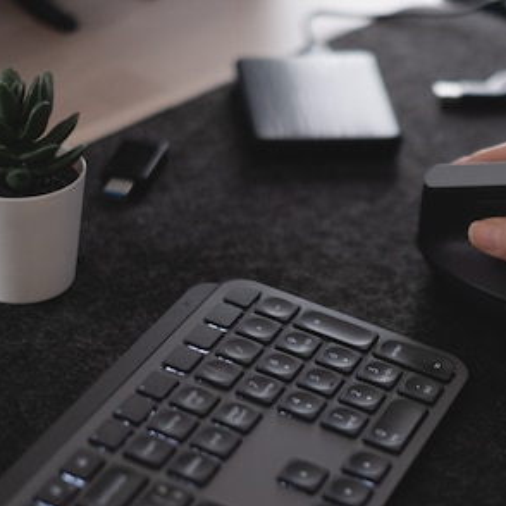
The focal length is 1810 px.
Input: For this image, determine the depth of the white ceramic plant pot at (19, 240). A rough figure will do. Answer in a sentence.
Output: The white ceramic plant pot at (19, 240) is at a depth of 861 mm.
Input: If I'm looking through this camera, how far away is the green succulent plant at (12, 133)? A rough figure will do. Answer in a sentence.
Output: Measured from the camera, the green succulent plant at (12, 133) is 847 mm away.
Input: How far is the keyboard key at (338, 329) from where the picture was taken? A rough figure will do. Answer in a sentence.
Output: Along the camera's viewing axis, the keyboard key at (338, 329) is 869 mm out.
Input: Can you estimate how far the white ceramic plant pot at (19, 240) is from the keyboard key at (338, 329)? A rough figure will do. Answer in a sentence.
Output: A string stretched from the keyboard key at (338, 329) to the white ceramic plant pot at (19, 240) would measure 157 mm.
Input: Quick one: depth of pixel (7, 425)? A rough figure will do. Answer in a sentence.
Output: Seen from the camera, pixel (7, 425) lies at a depth of 813 mm.
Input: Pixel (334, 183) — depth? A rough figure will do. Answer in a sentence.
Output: Relative to the camera, pixel (334, 183) sits at a depth of 1011 mm.
